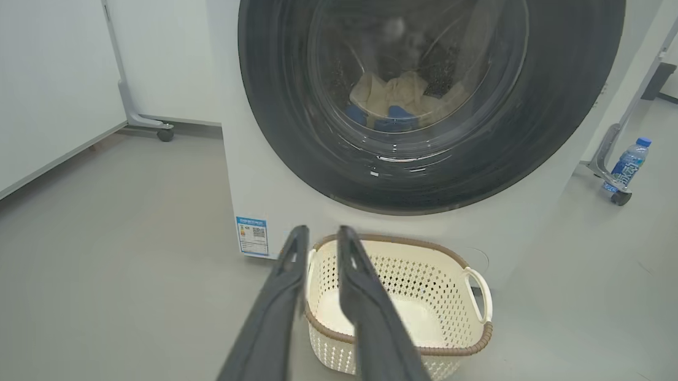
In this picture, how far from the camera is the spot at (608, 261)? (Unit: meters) Roughly 0.830 m.
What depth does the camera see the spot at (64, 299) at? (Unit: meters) Roughly 0.581 m.
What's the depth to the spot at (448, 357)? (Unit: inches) Roughly 16.9 in.
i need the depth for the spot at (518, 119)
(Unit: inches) Roughly 17.3 in.
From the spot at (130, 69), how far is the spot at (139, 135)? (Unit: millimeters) Roughly 307 mm.
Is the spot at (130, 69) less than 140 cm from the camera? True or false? True.
